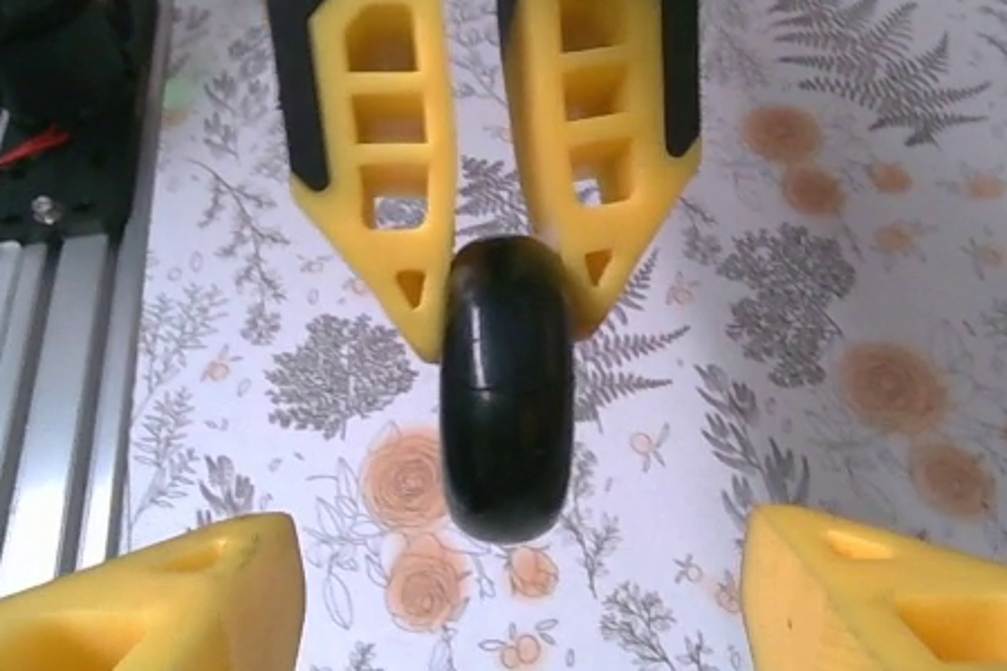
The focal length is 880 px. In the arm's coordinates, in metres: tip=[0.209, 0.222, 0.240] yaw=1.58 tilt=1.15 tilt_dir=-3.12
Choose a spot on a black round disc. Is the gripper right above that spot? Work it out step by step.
Black round disc: pixel (507, 357)
Where the gripper would land: below the image
Offset right in the image ≈ -0.002 m
Offset up in the image ≈ 0.032 m
Image right, in the arm's axes = (cos(yaw), sin(yaw)) = (cos(1.58), sin(1.58)) = (-0.009, 1.000)
Image up, in the arm's axes = (-sin(yaw), cos(yaw)) = (-1.000, -0.009)
Move = offset right · image right + offset up · image up = -0.002 · (-0.009, 1.000) + 0.032 · (-1.000, -0.009) = (-0.032, -0.002) m
Goal = tip + move = (0.209, 0.222) + (-0.032, -0.002) = (0.177, 0.220) m
Distance to move = √((-0.032)² + (-0.002)²) = 0.032 m
Lined up (within 0.02 m)? 0.032 ≥ 0.02, so no
